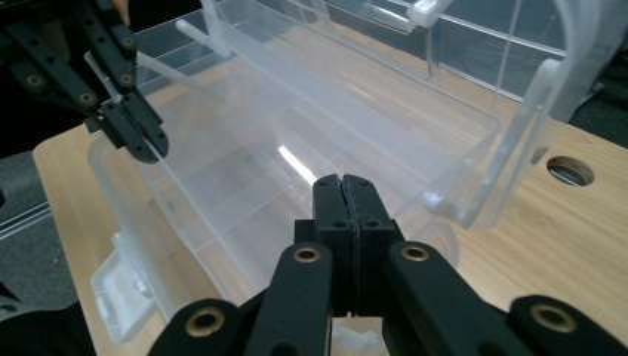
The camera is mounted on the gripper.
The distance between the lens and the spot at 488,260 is 31.9cm.
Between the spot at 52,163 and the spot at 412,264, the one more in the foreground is the spot at 412,264.
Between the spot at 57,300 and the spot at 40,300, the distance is 5.3cm.
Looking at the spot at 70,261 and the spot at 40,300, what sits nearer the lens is the spot at 70,261.
